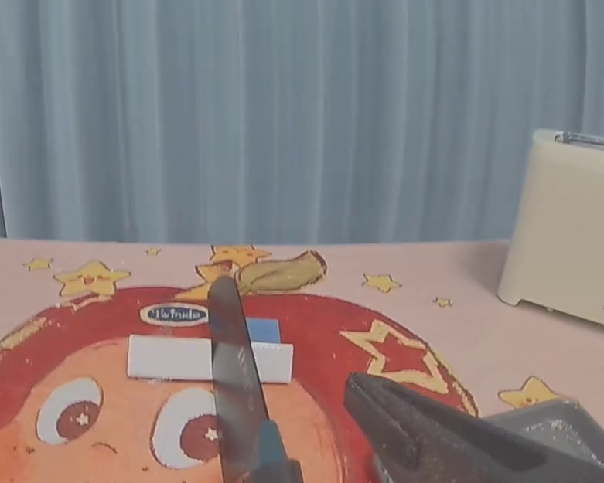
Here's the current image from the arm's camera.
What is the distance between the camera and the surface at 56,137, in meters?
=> 0.841 meters
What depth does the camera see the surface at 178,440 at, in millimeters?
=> 230 millimeters
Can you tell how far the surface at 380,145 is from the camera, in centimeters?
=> 99.2 centimeters
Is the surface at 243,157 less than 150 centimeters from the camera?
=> Yes
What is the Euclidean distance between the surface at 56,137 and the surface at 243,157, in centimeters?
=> 47.3 centimeters
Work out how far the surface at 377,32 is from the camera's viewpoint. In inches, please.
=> 35.2 inches
